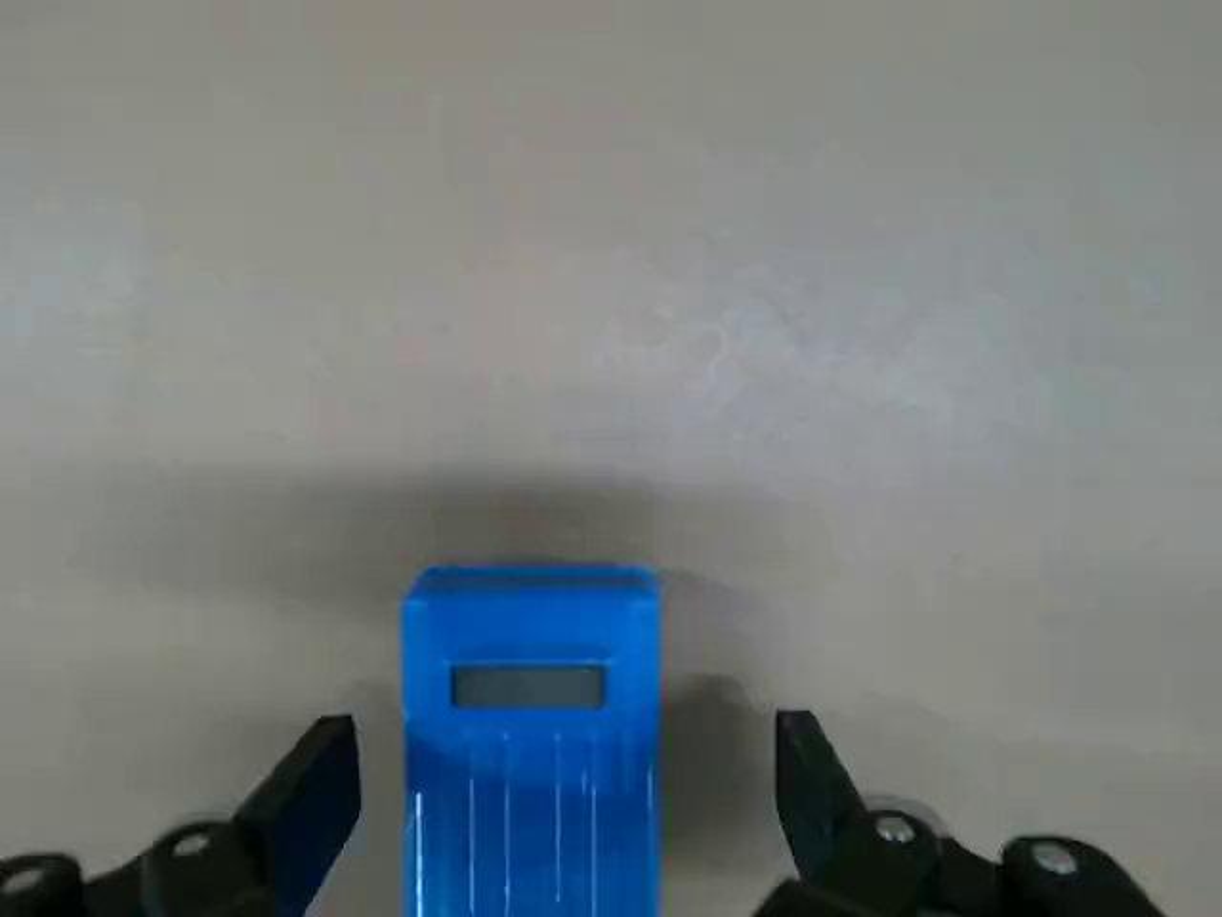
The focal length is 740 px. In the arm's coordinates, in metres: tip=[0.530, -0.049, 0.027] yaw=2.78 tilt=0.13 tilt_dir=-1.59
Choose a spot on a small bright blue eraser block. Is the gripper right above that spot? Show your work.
Small bright blue eraser block: pixel (533, 711)
Where the gripper would land: (572, 720)
Error right in the picture ≈ -0.007 m
Error up in the picture ≈ 0.005 m
Picture right, in the arm's axes = (cos(yaw), sin(yaw)) = (cos(2.78), sin(2.78)) = (-0.935, 0.354)
Picture up, in the arm's axes = (-sin(yaw), cos(yaw)) = (-0.354, -0.935)
Move = error right × picture right + error up × picture up = -0.007 × (-0.935, 0.354) + 0.005 × (-0.354, -0.935) = (0.005, -0.007) m
Target = tip + move = (0.530, -0.049) + (0.005, -0.007) = (0.535, -0.056) m
Distance to move = √(0.005² + (-0.007)²) = 0.009 m
Lined up (within 0.02 m)? 0.009 < 0.02, so yes
